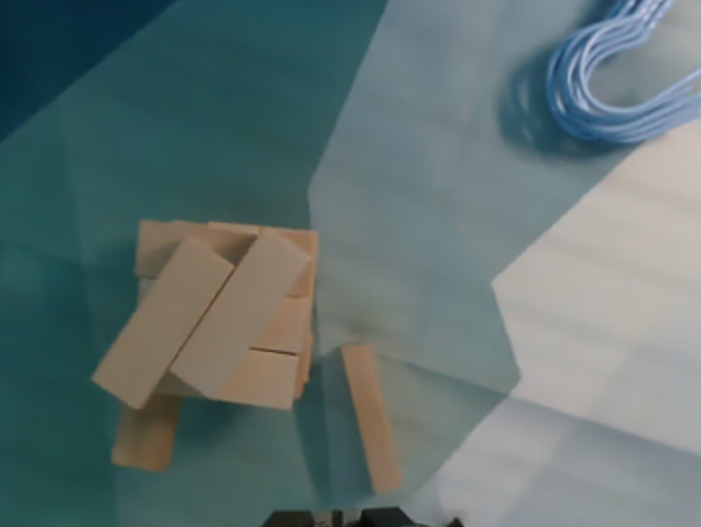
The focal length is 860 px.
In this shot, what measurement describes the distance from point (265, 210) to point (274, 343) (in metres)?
0.096

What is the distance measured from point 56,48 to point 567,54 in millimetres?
260

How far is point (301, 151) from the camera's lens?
0.453m

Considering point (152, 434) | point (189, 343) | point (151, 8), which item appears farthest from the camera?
point (151, 8)

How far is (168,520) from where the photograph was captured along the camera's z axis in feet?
1.500

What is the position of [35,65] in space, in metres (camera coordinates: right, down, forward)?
(-0.163, -0.102, 0.451)

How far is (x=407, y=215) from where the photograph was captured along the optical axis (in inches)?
17.91

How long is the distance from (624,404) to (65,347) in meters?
0.300

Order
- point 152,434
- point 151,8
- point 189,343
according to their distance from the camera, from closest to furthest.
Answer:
point 189,343, point 152,434, point 151,8

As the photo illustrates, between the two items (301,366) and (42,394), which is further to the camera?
(42,394)

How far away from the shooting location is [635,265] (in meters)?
0.457

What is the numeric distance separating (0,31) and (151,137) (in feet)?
0.307

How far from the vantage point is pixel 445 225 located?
455mm

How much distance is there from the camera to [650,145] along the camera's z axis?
455 millimetres

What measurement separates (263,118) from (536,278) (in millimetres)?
167

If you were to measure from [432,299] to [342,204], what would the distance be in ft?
0.227

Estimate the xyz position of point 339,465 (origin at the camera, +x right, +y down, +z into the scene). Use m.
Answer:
(-0.006, 0.109, 0.458)

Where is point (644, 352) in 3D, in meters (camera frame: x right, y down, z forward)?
(0.157, 0.048, 0.459)

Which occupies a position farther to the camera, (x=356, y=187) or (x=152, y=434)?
(x=356, y=187)

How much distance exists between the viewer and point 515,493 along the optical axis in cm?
45.9

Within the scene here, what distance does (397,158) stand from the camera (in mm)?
454

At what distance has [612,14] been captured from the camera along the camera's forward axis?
0.435 metres

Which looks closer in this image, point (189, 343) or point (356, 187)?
point (189, 343)
